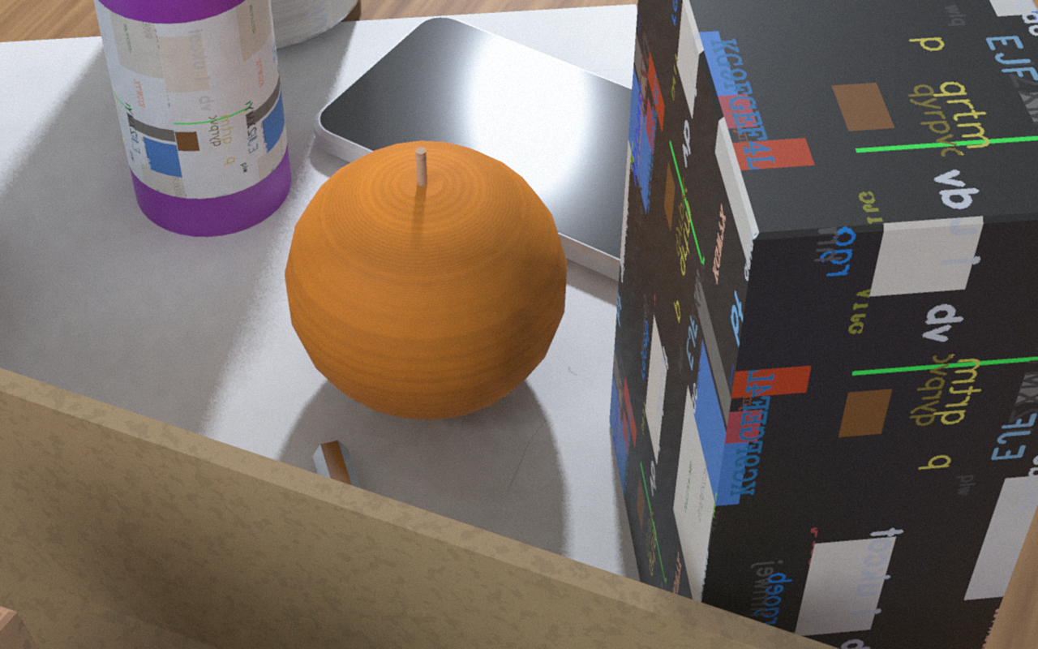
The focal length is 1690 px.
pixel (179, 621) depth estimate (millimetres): 387
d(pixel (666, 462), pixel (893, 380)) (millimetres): 79
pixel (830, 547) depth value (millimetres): 315
